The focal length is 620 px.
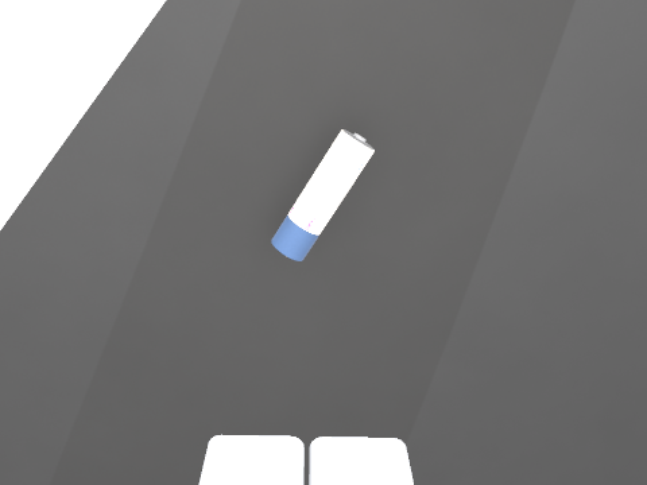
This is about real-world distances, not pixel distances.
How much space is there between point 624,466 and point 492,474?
2.70 inches

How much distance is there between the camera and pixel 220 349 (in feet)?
0.845

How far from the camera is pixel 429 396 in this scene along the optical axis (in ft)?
0.927

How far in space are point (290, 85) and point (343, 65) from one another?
2.0 centimetres

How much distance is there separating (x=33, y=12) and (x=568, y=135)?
19.7cm

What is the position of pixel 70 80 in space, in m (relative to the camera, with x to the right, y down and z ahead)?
(-0.087, -0.056, 0.209)

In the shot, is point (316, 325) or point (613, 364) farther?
point (613, 364)

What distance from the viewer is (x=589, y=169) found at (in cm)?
25.0

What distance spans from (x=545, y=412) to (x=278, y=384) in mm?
128

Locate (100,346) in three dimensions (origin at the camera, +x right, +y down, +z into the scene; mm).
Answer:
(-91, 43, 249)

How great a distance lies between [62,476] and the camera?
0.271 metres

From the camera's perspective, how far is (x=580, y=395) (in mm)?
295

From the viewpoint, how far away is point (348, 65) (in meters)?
0.220

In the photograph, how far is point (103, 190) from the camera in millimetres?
225

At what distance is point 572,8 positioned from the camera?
8.84 inches
